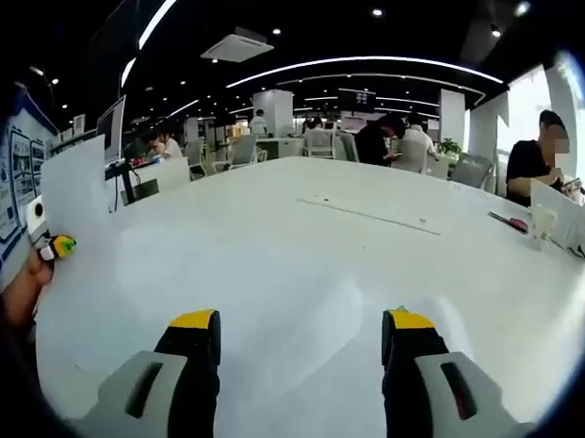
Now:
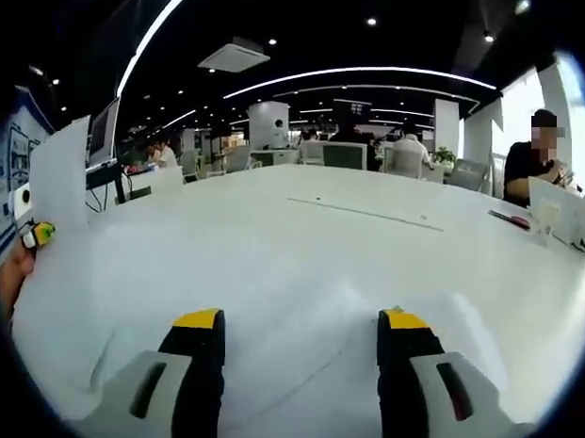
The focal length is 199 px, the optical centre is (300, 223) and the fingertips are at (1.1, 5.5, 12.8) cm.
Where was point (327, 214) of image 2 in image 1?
[331, 216]
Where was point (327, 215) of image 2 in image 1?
[331, 217]
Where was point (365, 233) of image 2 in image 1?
[370, 237]
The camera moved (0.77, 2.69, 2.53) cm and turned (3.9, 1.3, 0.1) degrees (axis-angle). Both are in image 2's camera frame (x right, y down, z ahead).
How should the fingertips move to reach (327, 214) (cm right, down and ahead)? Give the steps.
Same point in image 1: (331, 216)
Lens distortion: small
Without the rotation = (331, 216) rotated by (-3.9, -1.3, -0.1) degrees = (326, 230)
Disparity in y = 230 − 214 = 16 px
Pixels from centre = 230 − 223 = 7 px
Depth = (focal length × move down − pixels from centre × move ahead) / disparity = (199 × 2.69 − 7 × 2.53) / 16 = (535.31 − 17.71) / 16 = 517.6 / 16 = 32.4 cm
Right of the camera ≈ 4.3 cm
Down from the camera ≈ -1.6 cm
Offset = (right, down, depth) − fingertips = (4.3, -1.6, 32.4) − (1.1, 5.5, 12.8) = (3.2, -7.1, 19.6) cm
If I closed now, would that point be between the fingertips? no
